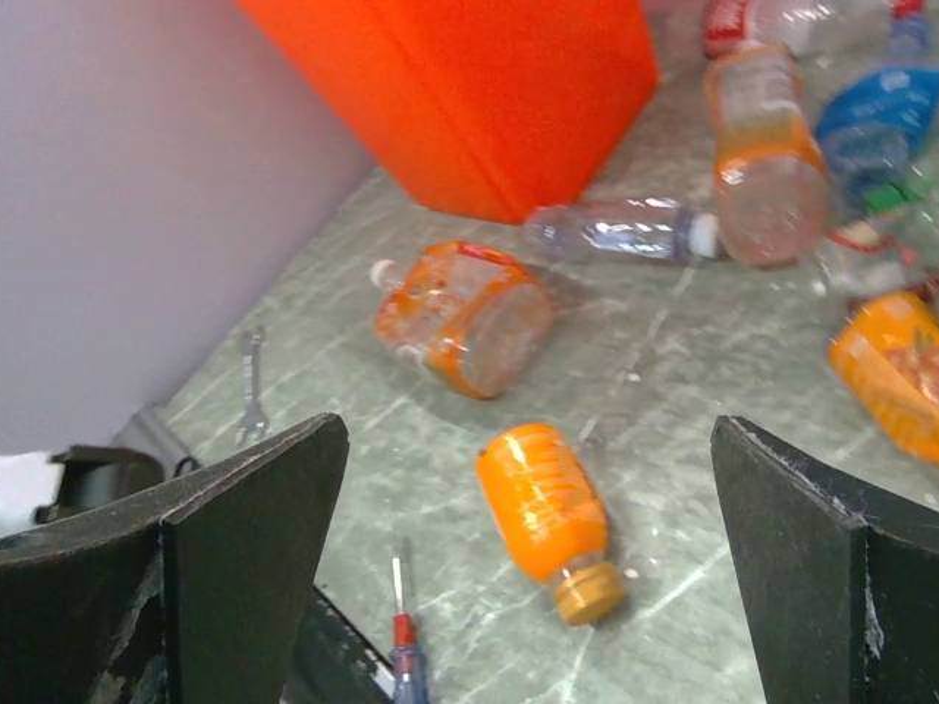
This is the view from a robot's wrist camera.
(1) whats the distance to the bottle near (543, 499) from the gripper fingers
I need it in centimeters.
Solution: 23.6 cm
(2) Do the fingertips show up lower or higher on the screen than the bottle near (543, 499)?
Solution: Higher
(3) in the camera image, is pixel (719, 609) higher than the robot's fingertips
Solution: No
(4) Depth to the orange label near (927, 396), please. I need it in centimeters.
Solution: 31.7 cm
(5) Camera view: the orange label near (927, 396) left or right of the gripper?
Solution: Right
